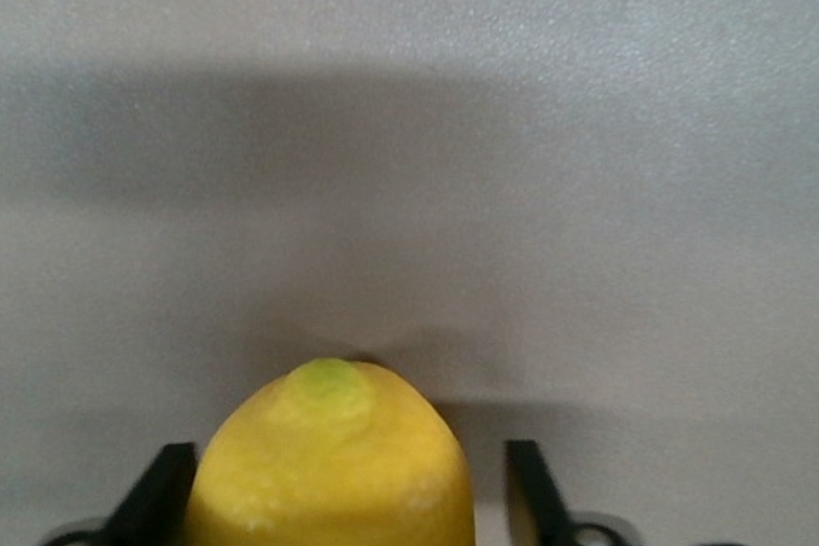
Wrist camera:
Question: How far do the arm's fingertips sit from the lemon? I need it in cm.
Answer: 4.4

